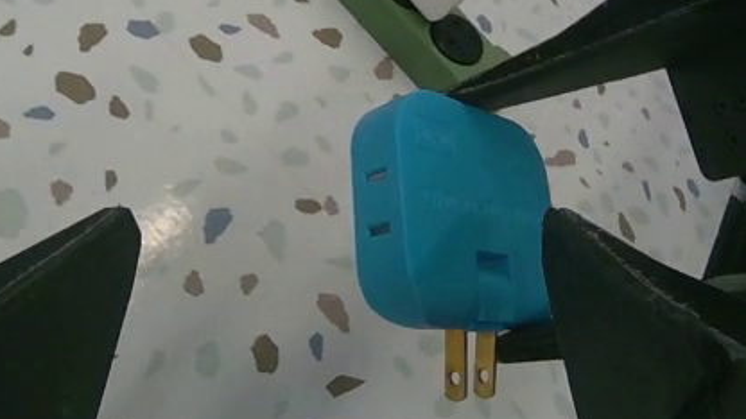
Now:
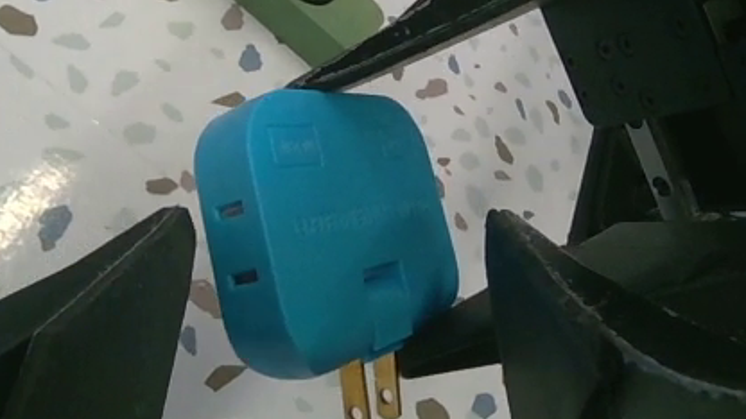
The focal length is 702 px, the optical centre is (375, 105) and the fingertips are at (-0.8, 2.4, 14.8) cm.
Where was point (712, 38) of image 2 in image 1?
out of view
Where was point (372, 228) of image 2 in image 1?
[489, 220]
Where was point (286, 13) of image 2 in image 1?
[432, 69]
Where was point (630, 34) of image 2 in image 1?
[744, 91]
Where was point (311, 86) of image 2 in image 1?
[453, 96]
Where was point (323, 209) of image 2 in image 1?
[451, 191]
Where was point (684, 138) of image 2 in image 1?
out of view
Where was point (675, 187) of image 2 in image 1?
out of view
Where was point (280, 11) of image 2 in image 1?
[428, 67]
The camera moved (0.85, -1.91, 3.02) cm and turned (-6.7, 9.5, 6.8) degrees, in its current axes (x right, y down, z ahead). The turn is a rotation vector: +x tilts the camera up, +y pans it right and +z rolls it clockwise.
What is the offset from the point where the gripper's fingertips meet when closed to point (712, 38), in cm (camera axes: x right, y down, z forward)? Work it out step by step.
In image 1: out of view, so can't triangulate
Depth by eye ≈ 14.8 cm
Right of the camera = (x - centre x) × depth / focal length = (712 - 375) × 14.8 / 702 = 7.1 cm
Down from the camera = (y - centre y) × depth / focal length = (38 - 105) × 14.8 / 702 = -1.4 cm
From the fingertips = (right, down, depth) - fingertips = (7.1, -1.4, 14.8) - (-0.8, 2.4, 14.8) = (7.9, -3.8, 0.0) cm
Between the fingers? no
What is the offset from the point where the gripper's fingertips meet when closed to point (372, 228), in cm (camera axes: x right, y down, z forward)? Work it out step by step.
In image 1: (489, 220)
Lens distortion: small
Without the rotation = (489, 220) rotated by (6.7, -9.5, -6.8) degrees = (379, 129)
Disparity in y = 129 - 228 = -99 px
Pixels from centre = 129 - 105 = 24 px
Depth = (focal length × move down - pixels from centre × move ahead) / disparity = (702 × (-1.91) - 24 × 3.02) / (-99) = (-1340.82 - 72.48) / (-99) = -1413.3 / (-99) = 14.3 cm
Right of the camera = (x - centre x) × depth / focal length = (372 - 375) × 14.3 / 702 = -0.1 cm
Down from the camera = (y - centre y) × depth / focal length = (228 - 105) × 14.3 / 702 = 2.5 cm
From the fingertips = (right, down, depth) - fingertips = (-0.1, 2.5, 14.3) - (-0.8, 2.4, 14.8) = (0.7, 0.1, -0.5) cm
Between the fingers? yes
